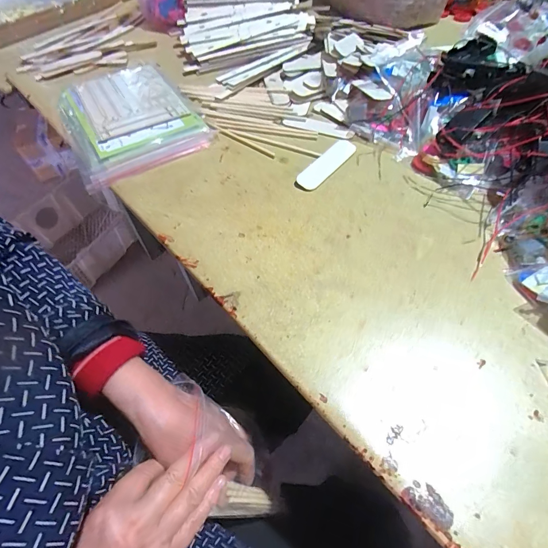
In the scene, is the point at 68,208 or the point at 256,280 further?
the point at 68,208

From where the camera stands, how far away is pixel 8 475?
164mm

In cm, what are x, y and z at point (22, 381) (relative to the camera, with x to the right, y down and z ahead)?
(-14.8, 6.3, 19.6)

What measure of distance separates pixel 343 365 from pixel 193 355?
0.273 metres

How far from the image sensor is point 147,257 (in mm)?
1220

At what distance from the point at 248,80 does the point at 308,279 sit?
39.6 cm

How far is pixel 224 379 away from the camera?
476mm

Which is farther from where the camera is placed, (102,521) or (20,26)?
(20,26)

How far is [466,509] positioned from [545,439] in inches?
3.19

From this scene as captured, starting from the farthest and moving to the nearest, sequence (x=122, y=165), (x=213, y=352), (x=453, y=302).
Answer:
(x=213, y=352) → (x=122, y=165) → (x=453, y=302)

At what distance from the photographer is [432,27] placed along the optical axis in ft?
2.201

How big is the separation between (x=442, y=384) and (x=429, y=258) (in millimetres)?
126

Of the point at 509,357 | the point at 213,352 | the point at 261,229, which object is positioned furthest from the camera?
the point at 213,352

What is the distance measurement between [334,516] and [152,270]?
0.994 m

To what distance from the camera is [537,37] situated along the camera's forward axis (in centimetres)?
47.5

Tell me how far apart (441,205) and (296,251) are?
0.177m

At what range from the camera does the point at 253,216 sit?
37.8cm

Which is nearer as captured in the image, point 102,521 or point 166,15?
point 102,521

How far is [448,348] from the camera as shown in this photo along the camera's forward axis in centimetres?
28.1

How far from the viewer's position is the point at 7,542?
0.158 meters

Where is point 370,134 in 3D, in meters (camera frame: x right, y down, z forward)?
(0.129, -0.186, 0.444)

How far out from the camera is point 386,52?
470 mm

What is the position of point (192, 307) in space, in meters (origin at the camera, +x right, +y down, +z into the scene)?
(-0.271, 0.112, 1.112)
